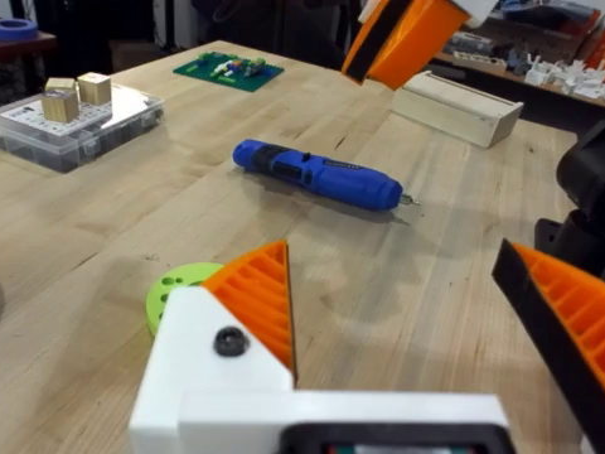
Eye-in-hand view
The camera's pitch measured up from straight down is 55°.
